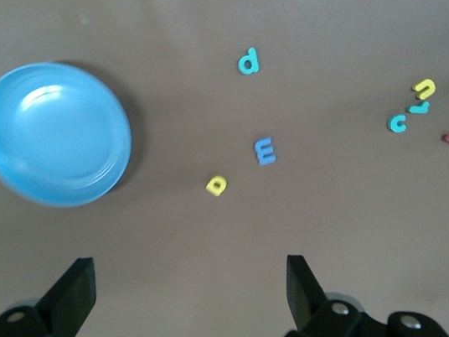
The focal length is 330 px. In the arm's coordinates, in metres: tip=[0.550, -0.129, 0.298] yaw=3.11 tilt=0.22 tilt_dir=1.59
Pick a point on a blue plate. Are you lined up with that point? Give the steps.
Blue plate: pixel (56, 132)
Where the gripper would land: (202, 117)
Offset right in the image ~ -0.204 m
Offset up in the image ~ -0.014 m
Image right, in the arm's axes = (cos(yaw), sin(yaw)) = (cos(3.11), sin(3.11)) = (-1.000, 0.032)
Image up, in the arm's axes = (-sin(yaw), cos(yaw)) = (-0.032, -1.000)
Move = offset right * image right + offset up * image up = -0.204 * (-1.000, 0.032) + (-0.014) * (-0.032, -1.000) = (0.204, 0.007) m
Goal = tip + move = (0.550, -0.129) + (0.204, 0.007) = (0.754, -0.122) m
Length of the move = sqrt(0.204**2 + 0.007**2) = 0.204 m
Lined up (within 0.02 m)? 0.204 >= 0.02, so no
